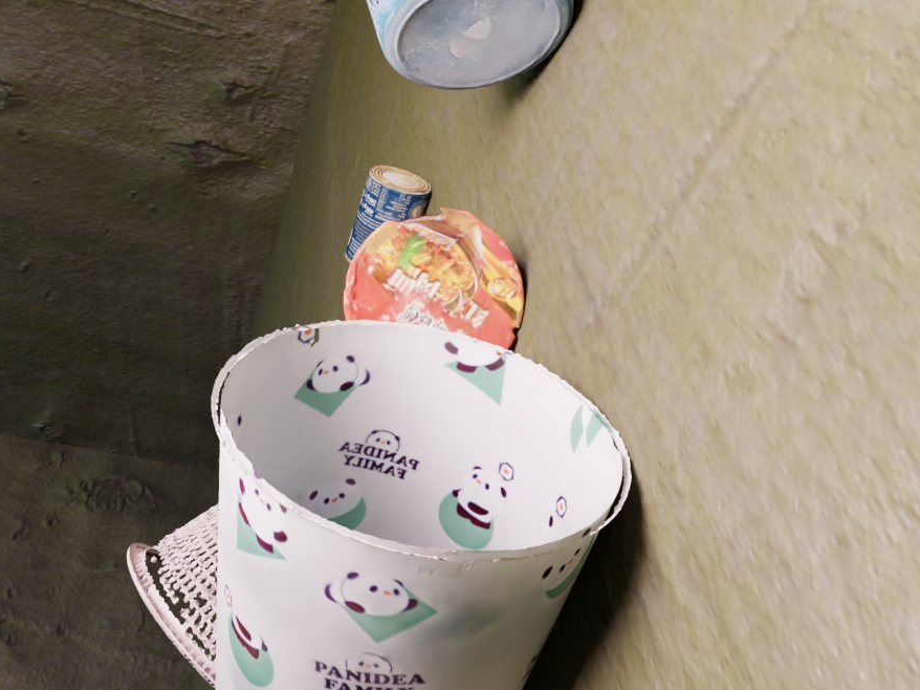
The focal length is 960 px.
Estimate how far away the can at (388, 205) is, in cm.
112.6
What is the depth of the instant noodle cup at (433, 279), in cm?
78.0
